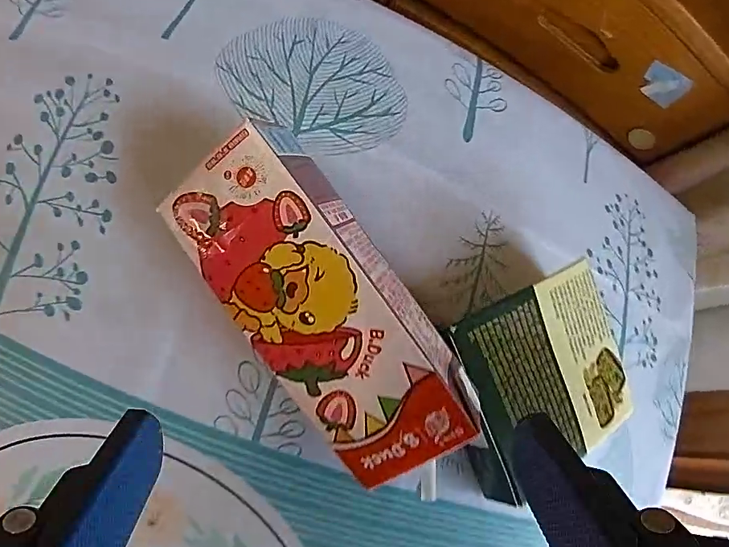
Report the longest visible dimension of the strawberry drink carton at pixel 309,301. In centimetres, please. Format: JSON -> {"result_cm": 12.7}
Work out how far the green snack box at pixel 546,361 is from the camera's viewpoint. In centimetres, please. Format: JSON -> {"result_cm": 19.5}
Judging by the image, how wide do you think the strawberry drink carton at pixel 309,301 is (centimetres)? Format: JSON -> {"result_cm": 5.3}
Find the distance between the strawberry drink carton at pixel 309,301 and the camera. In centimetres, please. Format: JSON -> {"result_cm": 15.8}
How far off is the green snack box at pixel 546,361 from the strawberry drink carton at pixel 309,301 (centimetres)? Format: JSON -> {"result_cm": 10.8}
